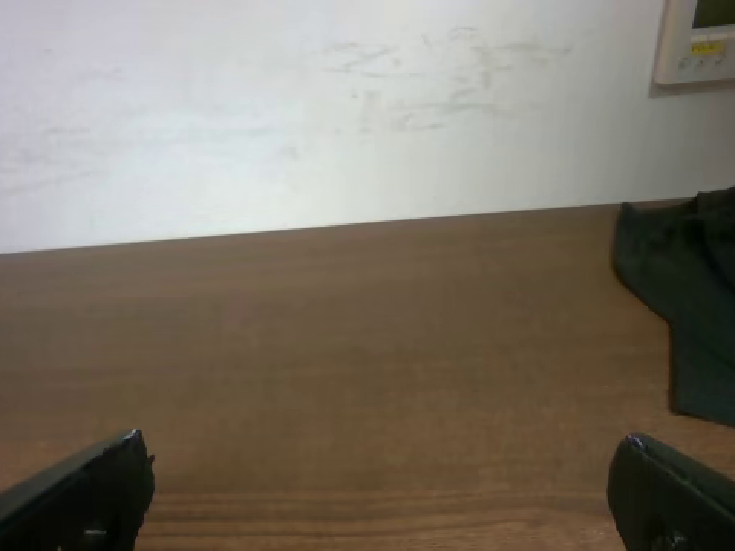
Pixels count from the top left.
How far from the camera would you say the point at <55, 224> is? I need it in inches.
About 24.8 inches.
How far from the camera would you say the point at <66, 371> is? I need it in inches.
About 16.4 inches.
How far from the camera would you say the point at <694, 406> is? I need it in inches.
About 12.5 inches.
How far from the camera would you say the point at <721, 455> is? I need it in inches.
About 11.2 inches.
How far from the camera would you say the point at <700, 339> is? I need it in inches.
About 14.6 inches.
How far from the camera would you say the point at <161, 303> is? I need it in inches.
About 19.8 inches.
